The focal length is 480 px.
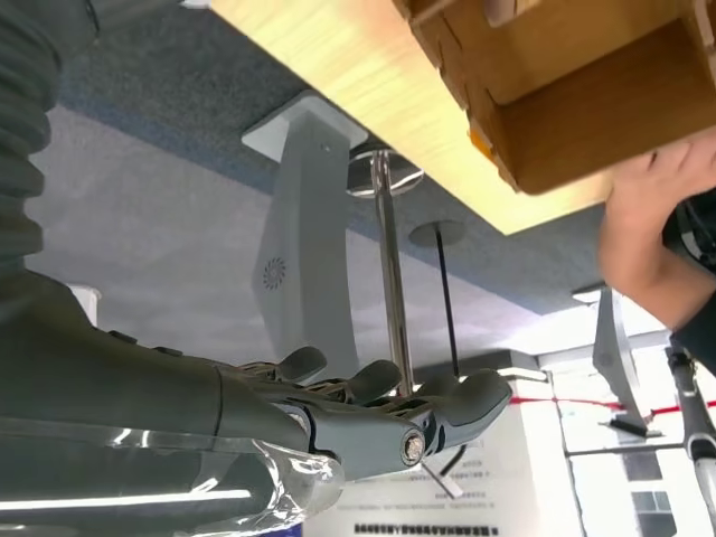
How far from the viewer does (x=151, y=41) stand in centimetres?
121.4

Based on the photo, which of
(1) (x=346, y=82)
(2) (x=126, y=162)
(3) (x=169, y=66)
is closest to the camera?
(1) (x=346, y=82)

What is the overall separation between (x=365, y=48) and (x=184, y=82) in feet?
3.882

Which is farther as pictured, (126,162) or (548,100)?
(126,162)

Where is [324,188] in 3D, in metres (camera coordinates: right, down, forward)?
(-0.097, -0.237, 1.433)

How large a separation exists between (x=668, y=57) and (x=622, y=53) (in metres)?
0.022

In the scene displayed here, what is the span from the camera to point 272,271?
53.04 inches

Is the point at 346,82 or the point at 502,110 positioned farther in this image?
the point at 346,82

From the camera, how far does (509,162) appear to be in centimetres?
26.5

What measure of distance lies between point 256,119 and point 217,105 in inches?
4.98

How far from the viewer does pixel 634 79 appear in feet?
0.776

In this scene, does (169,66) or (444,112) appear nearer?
(444,112)

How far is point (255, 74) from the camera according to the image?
134.1cm

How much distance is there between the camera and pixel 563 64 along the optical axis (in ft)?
0.847

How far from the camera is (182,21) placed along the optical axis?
116.6 centimetres

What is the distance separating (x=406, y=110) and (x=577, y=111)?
0.175m

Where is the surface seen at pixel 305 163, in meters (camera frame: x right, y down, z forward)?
(-0.150, -0.302, 1.399)

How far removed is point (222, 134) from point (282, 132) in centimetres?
20.8

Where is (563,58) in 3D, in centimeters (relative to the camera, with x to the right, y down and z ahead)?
(11.0, -11.2, 25.6)

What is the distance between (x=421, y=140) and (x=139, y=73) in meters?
1.156

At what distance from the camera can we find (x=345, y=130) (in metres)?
1.553

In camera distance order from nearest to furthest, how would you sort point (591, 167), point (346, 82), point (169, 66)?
1. point (591, 167)
2. point (346, 82)
3. point (169, 66)

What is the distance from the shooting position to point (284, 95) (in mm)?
1431
